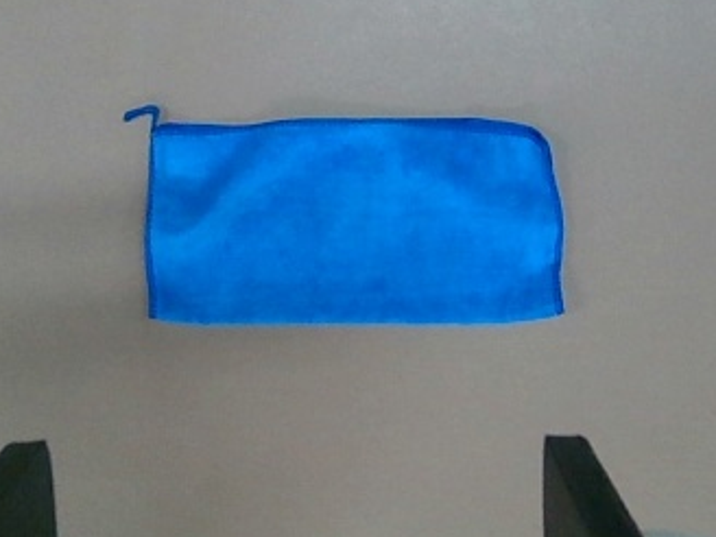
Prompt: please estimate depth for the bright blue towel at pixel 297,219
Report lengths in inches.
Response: Depth: 24.0 inches.

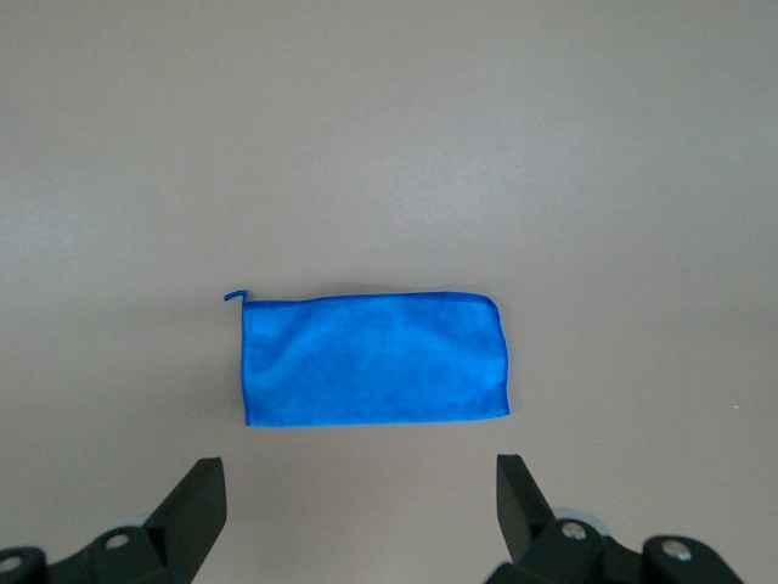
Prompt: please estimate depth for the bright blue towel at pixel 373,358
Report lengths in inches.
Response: Depth: 20.9 inches.

